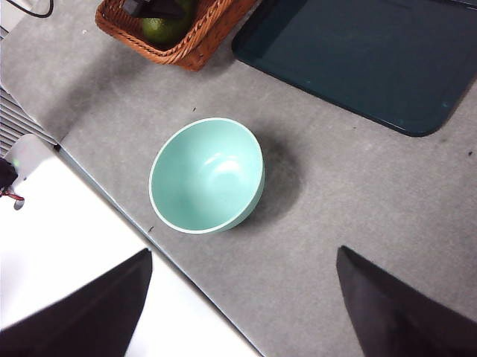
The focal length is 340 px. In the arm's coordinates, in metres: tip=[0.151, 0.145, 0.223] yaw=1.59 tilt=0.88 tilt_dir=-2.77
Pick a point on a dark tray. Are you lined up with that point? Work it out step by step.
Dark tray: pixel (358, 52)
Going straight down, the gripper lands at: (331, 304)
Gap right in the image ≈ 0.056 m
Gap up in the image ≈ 0.259 m
Image right, in the arm's axes = (cos(yaw), sin(yaw)) = (cos(1.59), sin(1.59)) = (-0.019, 1.000)
Image up, in the arm's axes = (-sin(yaw), cos(yaw)) = (-1.000, -0.019)
Move = gap right * image right + gap up * image up = 0.056 * (-0.019, 1.000) + 0.259 * (-1.000, -0.019) = (-0.260, 0.051) m
Goal = tip + move = (0.151, 0.145) + (-0.260, 0.051) = (-0.109, 0.196) m
Length of the move = sqrt((-0.260)^2 + 0.051^2) = 0.265 m
Lined up (within 0.02 m)? 0.265 >= 0.02, so no
